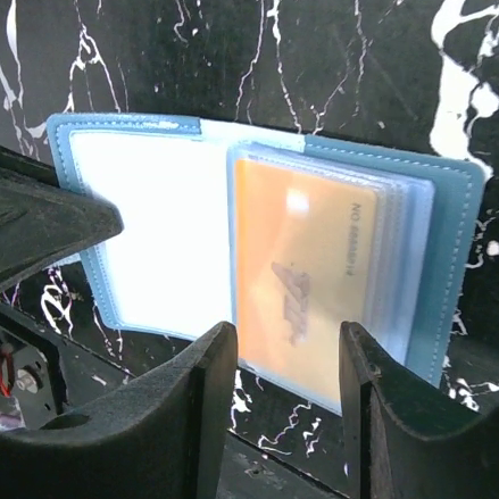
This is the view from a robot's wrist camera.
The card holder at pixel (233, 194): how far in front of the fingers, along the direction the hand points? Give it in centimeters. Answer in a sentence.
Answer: For the fingertips to be even with the card holder at pixel (233, 194), the arm must advance 4.9 centimeters.
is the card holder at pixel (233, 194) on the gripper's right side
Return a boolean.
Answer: False
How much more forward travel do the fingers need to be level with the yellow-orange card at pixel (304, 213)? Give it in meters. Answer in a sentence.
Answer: Moving straight along its axis, the tool tip reaches the level of the yellow-orange card at pixel (304, 213) after 0.031 meters.
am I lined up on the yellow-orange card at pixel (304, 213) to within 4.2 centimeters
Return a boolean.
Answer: True
